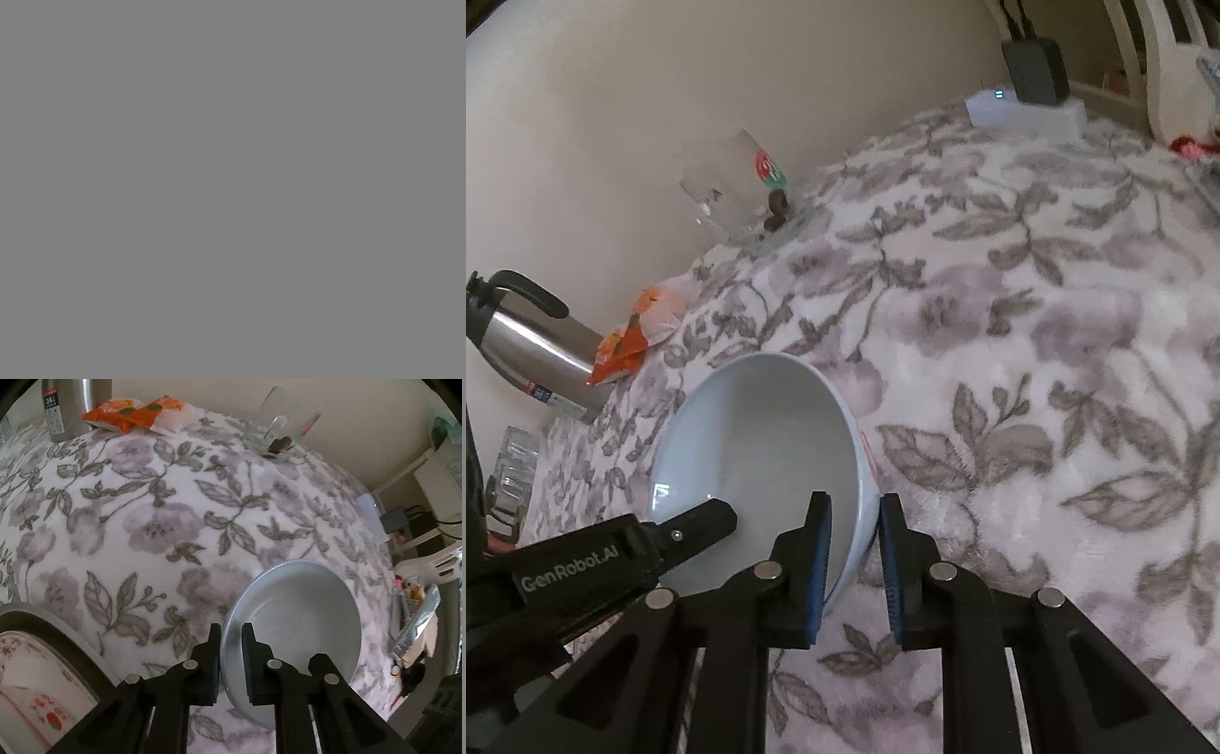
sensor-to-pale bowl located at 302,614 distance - 140 millimetres
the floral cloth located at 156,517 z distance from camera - 172 millimetres
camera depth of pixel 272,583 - 123 millimetres
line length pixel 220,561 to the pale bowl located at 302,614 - 90 millimetres
